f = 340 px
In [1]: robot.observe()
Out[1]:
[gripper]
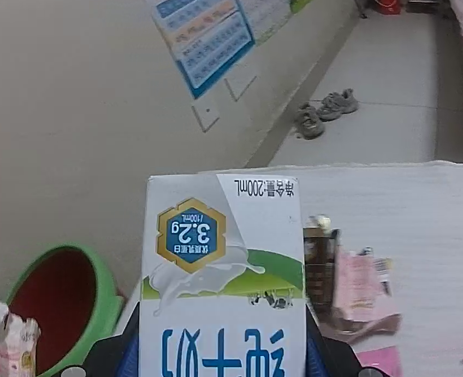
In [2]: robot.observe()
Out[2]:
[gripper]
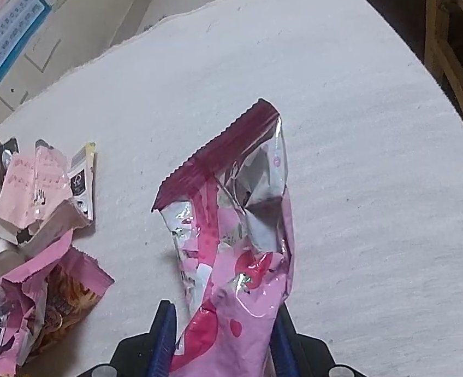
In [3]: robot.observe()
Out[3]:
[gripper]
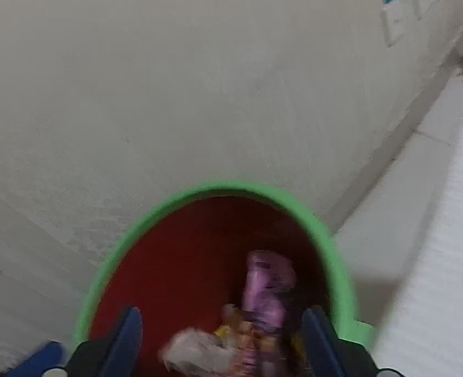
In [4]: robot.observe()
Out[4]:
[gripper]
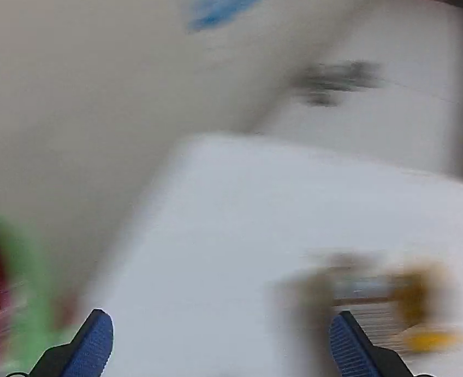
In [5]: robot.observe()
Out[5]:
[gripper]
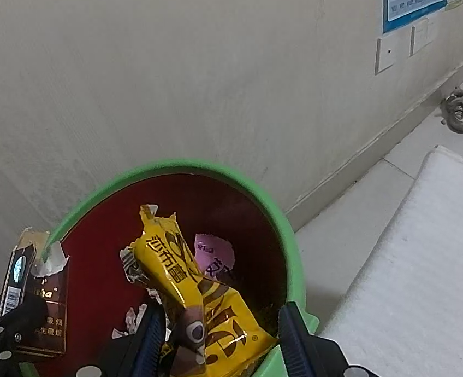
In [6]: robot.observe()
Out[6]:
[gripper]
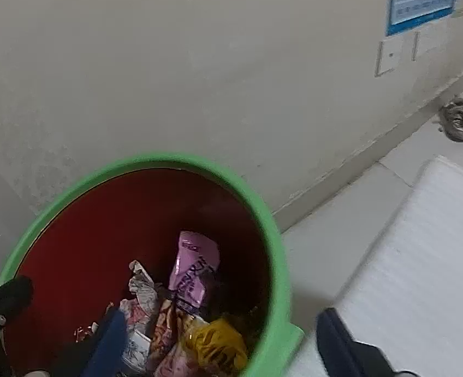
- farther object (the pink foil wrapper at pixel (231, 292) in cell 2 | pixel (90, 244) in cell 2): pixel (90, 244) in cell 2
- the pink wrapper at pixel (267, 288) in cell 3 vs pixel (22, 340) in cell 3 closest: the pink wrapper at pixel (267, 288) in cell 3
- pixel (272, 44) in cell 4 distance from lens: 95.0 cm
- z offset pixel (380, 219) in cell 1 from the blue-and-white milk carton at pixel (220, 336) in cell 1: 26.1 cm
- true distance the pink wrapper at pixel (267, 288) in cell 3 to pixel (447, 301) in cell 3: 17.7 cm
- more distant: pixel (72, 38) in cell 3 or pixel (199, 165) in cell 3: pixel (199, 165) in cell 3
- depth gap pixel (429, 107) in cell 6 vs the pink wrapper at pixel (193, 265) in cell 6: 64.5 cm
